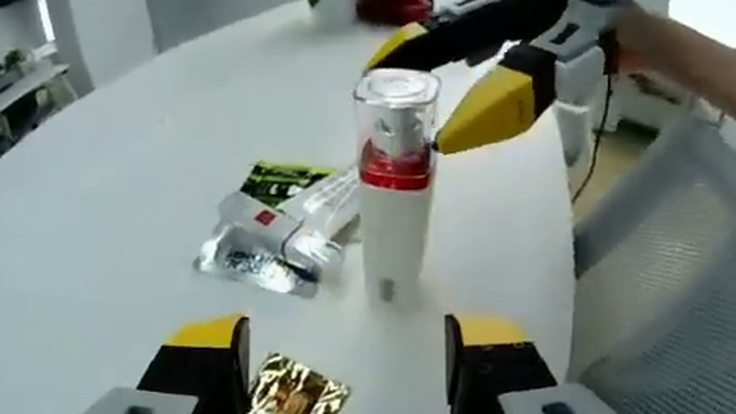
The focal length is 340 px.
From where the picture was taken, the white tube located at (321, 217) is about 11.3 inches away.
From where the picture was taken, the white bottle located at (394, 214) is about 6.9 inches away.
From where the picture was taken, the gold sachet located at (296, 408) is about 7.0 inches away.
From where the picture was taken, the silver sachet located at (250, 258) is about 11.1 inches away.
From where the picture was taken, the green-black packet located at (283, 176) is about 14.4 inches away.
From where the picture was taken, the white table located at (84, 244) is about 12.0 inches away.
